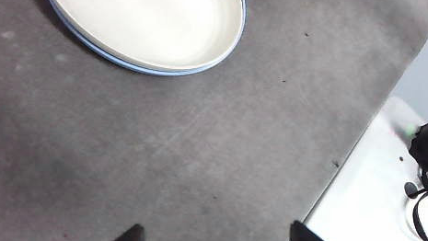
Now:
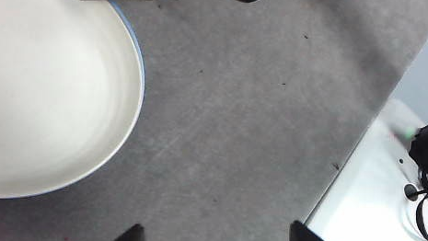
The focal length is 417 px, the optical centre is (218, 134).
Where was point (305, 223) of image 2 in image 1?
[304, 221]
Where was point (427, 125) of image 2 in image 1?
[427, 123]
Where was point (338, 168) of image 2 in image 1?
[338, 166]
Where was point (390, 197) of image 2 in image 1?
[389, 196]
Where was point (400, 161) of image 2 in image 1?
[400, 159]
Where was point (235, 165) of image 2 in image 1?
[235, 162]
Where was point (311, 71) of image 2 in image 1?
[311, 69]
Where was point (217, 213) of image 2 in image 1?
[217, 211]
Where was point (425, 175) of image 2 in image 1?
[425, 173]
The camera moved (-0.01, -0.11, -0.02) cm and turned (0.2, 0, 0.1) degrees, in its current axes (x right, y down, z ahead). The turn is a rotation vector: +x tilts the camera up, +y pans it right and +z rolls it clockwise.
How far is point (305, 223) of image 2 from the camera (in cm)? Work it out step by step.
In image 1: (304, 221)
Lens distortion: small
Without the rotation = (304, 221) rotated by (-0.2, 0, -0.1) degrees = (304, 222)
Shift in x = 304 - 305 = -1 px, too small to triangulate
Estimated depth ~ 40.7 cm
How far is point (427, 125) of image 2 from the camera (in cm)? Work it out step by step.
In image 1: (427, 123)
Lens distortion: small
Without the rotation = (427, 123) rotated by (-0.2, 0, -0.1) degrees = (427, 124)
Shift in y = 124 - 125 = -1 px, too small to triangulate
Estimated depth ~ 52.3 cm
